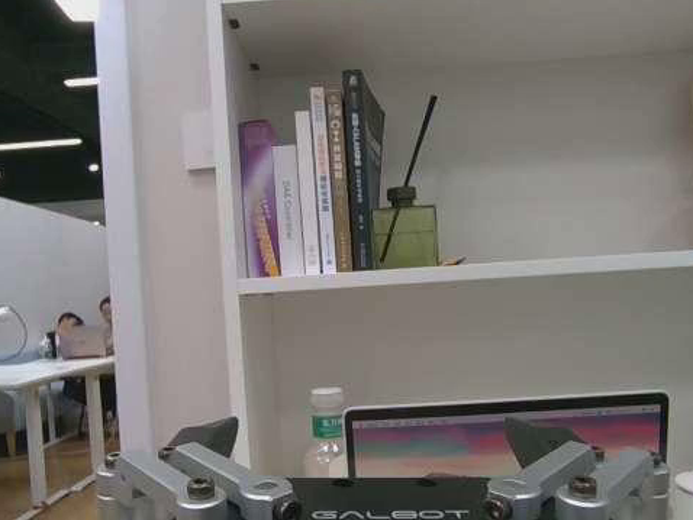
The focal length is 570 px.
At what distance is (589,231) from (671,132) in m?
0.201

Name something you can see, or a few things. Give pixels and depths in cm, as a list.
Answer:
- laptop screen (464, 442): 52.1 cm

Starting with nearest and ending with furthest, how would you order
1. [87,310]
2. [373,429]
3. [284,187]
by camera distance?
[373,429], [284,187], [87,310]

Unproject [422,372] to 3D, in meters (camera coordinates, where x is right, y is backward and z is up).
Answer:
(0.120, -0.896, -0.180)

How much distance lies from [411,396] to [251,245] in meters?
0.360

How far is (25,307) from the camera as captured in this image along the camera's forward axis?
4.558 m

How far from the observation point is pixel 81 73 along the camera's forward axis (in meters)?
5.504

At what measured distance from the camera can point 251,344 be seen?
723 mm

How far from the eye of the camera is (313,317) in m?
0.906

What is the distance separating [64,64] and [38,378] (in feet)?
11.740

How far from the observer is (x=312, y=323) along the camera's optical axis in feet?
2.969

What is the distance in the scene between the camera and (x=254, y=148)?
29.06 inches

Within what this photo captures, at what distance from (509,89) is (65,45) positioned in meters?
5.589

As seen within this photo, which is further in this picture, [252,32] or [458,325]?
[458,325]

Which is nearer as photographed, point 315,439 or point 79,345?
point 315,439

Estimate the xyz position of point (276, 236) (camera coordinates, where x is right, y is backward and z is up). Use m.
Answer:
(-0.090, -0.733, 0.028)

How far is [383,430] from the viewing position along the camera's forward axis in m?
0.523

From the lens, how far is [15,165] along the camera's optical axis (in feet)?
18.531
